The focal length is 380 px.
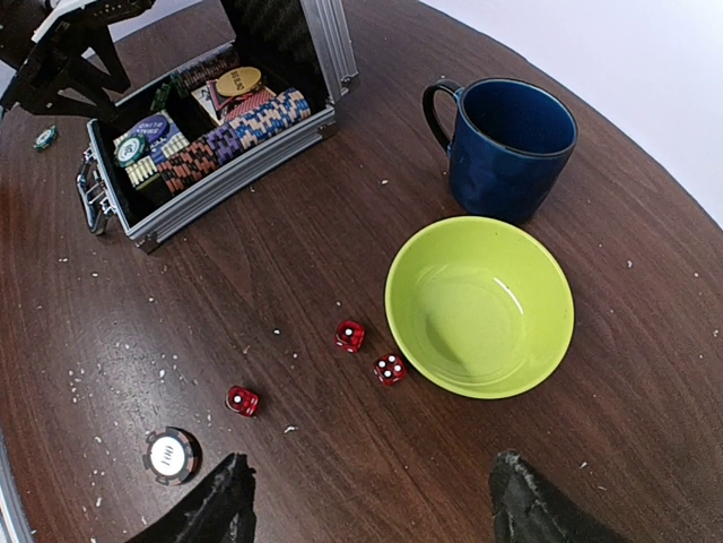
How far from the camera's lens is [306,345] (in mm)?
250

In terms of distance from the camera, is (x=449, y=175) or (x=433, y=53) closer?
(x=449, y=175)

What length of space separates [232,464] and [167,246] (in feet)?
0.836

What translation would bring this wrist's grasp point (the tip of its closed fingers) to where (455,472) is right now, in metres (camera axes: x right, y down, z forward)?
(0.053, 0.071, 0.117)

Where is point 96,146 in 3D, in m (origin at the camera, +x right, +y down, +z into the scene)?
(-0.278, -0.125, 0.312)

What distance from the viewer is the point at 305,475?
8.26 inches

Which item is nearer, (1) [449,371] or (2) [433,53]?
(1) [449,371]

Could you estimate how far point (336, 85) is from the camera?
0.301 m

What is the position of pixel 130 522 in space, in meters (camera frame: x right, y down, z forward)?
(-0.161, 0.172, 0.186)

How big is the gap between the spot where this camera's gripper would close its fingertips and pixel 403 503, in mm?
141

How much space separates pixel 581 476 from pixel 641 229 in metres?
0.228

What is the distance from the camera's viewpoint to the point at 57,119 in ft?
1.315

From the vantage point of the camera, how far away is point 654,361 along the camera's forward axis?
235mm

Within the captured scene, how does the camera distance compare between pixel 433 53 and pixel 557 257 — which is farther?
pixel 433 53

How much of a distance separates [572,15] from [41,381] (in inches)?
25.44

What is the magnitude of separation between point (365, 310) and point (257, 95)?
0.784 ft

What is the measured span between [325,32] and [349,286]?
0.194 meters

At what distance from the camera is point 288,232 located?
0.293m

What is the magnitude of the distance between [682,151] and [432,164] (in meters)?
0.288

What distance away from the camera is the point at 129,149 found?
30.7 cm

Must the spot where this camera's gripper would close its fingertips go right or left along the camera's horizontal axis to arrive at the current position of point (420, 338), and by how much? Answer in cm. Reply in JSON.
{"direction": "right", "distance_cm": 3.1}

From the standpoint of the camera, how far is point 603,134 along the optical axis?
0.355 metres

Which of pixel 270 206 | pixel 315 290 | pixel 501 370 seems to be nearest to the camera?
pixel 501 370

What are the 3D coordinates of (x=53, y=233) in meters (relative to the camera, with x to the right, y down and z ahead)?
(-0.321, -0.036, 0.301)

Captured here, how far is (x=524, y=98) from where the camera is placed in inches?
10.27

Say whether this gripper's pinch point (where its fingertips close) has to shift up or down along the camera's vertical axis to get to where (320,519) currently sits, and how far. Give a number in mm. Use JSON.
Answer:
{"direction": "down", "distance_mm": 97}

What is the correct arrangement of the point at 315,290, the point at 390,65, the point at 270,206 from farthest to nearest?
the point at 390,65 → the point at 270,206 → the point at 315,290
